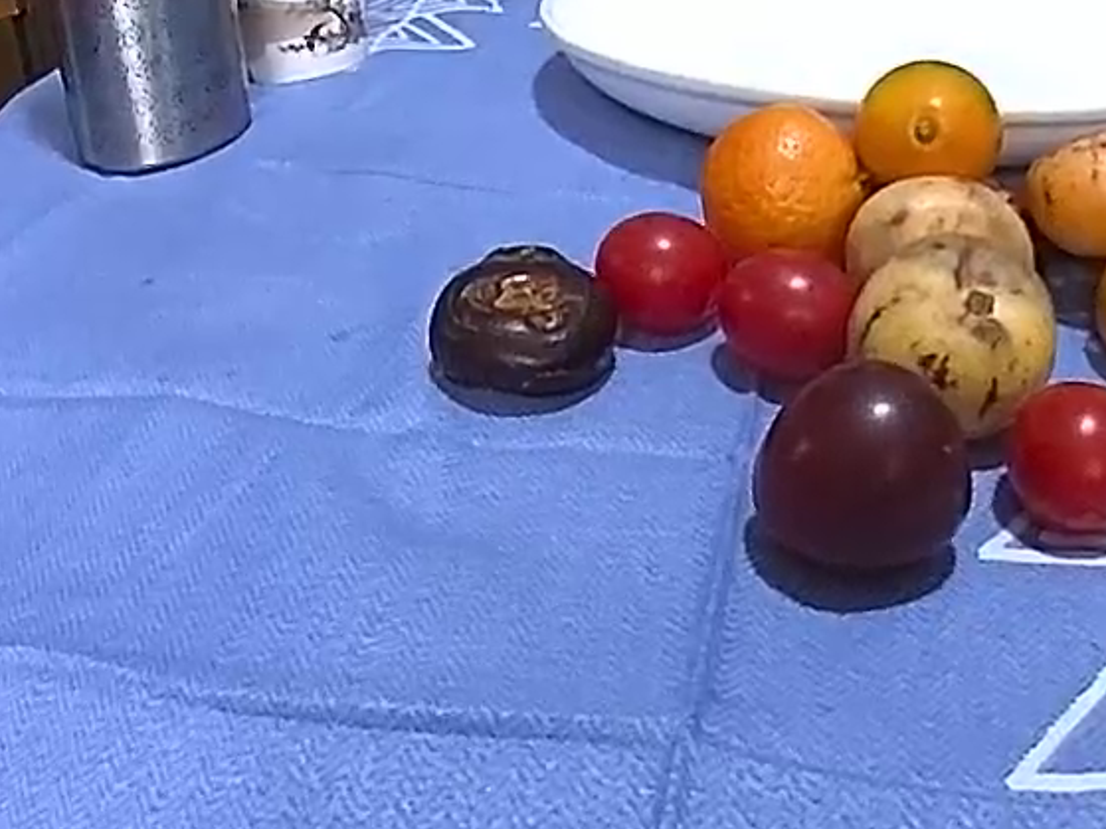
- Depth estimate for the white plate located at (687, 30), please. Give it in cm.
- The depth is 45.2 cm.
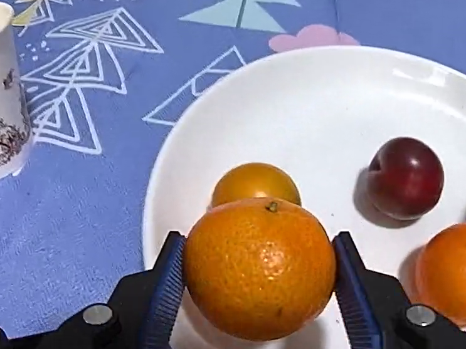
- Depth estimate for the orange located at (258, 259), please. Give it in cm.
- The depth is 9.6 cm.
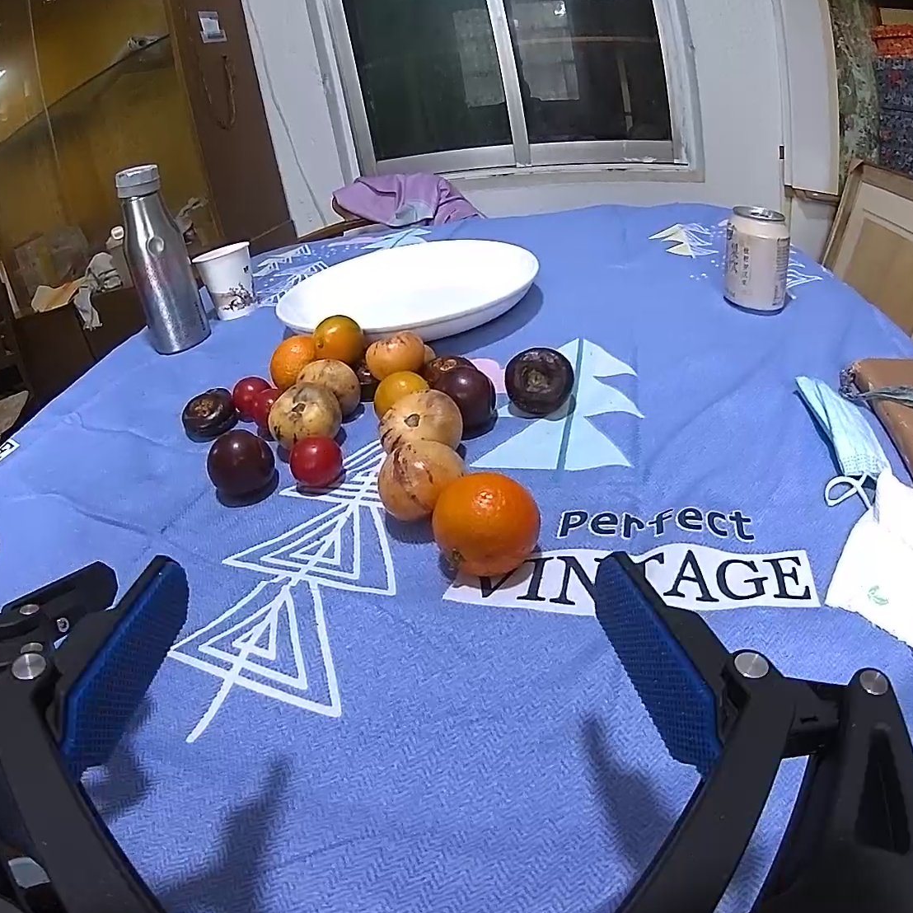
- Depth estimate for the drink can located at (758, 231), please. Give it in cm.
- The depth is 33.5 cm.
